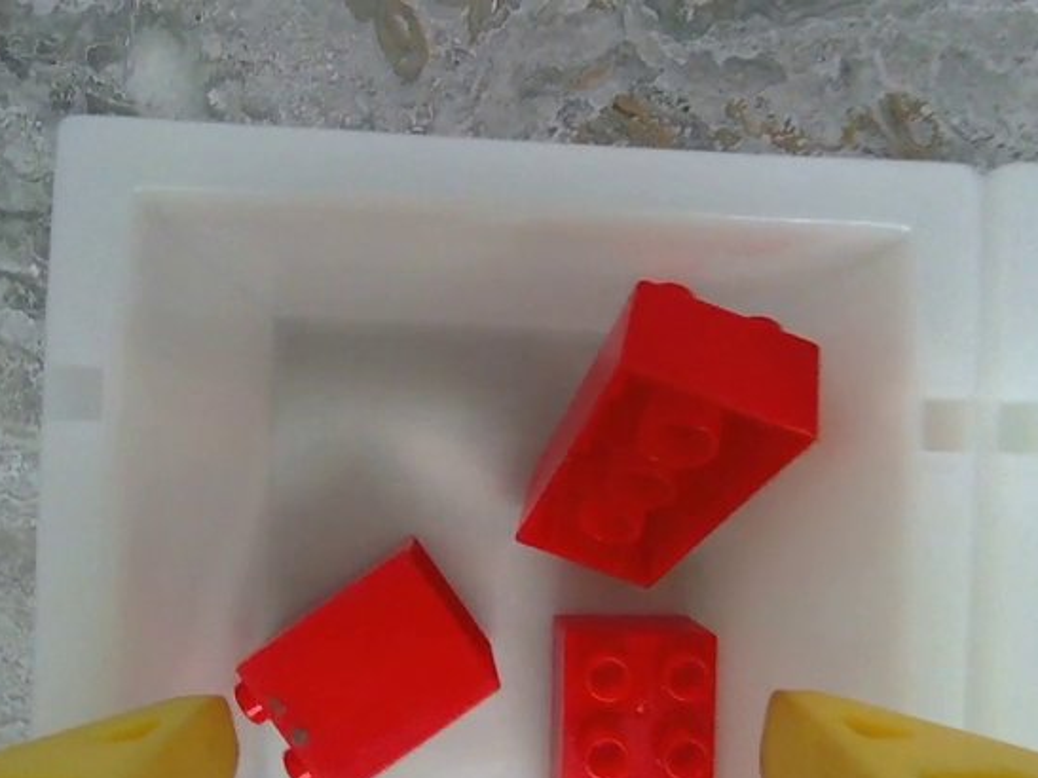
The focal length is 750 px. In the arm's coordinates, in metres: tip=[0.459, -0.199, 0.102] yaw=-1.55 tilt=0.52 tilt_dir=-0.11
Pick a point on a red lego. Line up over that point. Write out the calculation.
Red lego: pixel (693, 407)
Going straight down, the gripper lands at: (478, 661)
Offset right in the image ≈ 0.031 m
Offset up in the image ≈ 0.043 m
Image right, in the arm's axes = (cos(yaw), sin(yaw)) = (cos(-1.55), sin(-1.55)) = (0.021, -1.000)
Image up, in the arm's axes = (-sin(yaw), cos(yaw)) = (1.000, 0.021)
Move = offset right × image right + offset up × image up = 0.031 × (0.021, -1.000) + 0.043 × (1.000, 0.021) = (0.044, -0.030) m
New position = tip + move = (0.459, -0.199) + (0.044, -0.030) = (0.503, -0.229) m
Length of the move = √(0.044² + (-0.030)²) = 0.053 m
Lined up already (within 0.02 m)? 0.053 ≥ 0.02, so no
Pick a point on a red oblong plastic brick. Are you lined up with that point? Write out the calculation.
Red oblong plastic brick: pixel (634, 678)
Going straight down, the gripper lands at: (478, 661)
Offset right in the image ≈ 0.032 m
Offset up in the image ≈ -0.006 m
Image right, in the arm's axes = (cos(yaw), sin(yaw)) = (cos(-1.55), sin(-1.55)) = (0.021, -1.000)
Image up, in the arm's axes = (-sin(yaw), cos(yaw)) = (1.000, 0.021)
Move = offset right × image right + offset up × image up = 0.032 × (0.021, -1.000) + (-0.006) × (1.000, 0.021) = (-0.005, -0.032) m
New position = tip + move = (0.459, -0.199) + (-0.005, -0.032) = (0.454, -0.231) m
Length of the move = √((-0.005)² + (-0.032)²) = 0.032 m
Lined up (within 0.02 m)? 0.032 ≥ 0.02, so no
